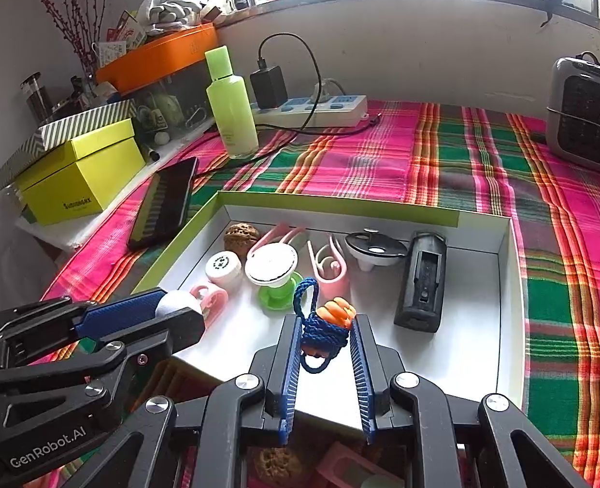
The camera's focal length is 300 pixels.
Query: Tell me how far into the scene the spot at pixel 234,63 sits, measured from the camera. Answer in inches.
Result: Its depth is about 23.0 inches.
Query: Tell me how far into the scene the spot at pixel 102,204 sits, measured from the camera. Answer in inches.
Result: Its depth is about 15.7 inches.
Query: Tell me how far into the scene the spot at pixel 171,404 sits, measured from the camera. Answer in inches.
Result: Its depth is about 2.7 inches.
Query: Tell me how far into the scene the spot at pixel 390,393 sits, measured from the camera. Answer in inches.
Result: Its depth is about 2.9 inches.
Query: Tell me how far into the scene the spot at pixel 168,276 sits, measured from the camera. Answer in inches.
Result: Its depth is about 8.7 inches.
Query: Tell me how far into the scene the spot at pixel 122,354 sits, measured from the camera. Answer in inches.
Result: Its depth is about 3.7 inches.
